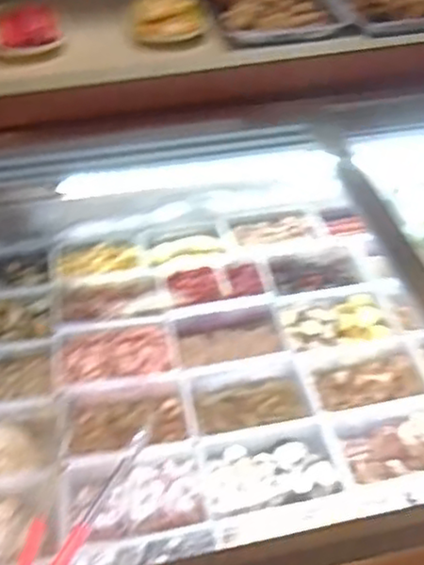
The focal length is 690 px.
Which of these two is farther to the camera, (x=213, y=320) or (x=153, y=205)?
(x=153, y=205)

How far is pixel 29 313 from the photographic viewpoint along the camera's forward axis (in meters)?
1.225

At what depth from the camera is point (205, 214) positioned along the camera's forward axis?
54.10 inches

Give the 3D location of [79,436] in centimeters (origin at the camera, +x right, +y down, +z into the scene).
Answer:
(-19.4, 22.4, 106.1)

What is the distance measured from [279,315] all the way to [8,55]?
68.8 centimetres

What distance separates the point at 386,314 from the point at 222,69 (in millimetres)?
549

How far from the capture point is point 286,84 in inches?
51.77

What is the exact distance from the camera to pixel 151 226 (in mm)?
1360

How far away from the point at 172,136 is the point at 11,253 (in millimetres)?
379

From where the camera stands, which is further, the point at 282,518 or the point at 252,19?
the point at 252,19

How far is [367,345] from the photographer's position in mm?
1165

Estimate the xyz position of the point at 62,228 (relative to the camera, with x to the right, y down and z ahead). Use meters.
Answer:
(-0.282, -0.103, 1.316)

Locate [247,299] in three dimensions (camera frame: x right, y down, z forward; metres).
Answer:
(0.062, 0.029, 1.215)

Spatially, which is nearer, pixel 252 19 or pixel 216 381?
pixel 216 381

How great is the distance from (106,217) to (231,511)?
0.616 m

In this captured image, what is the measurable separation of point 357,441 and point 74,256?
2.048ft

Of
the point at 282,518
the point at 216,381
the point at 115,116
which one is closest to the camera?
the point at 282,518

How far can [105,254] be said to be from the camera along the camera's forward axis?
1346 mm

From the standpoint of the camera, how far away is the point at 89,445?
106.4 centimetres

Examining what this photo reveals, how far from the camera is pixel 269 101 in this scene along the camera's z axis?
1329 mm

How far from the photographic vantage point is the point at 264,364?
45.06 inches

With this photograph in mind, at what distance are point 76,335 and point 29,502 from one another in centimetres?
27.9

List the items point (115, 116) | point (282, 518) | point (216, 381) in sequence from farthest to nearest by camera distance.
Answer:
point (115, 116) → point (216, 381) → point (282, 518)
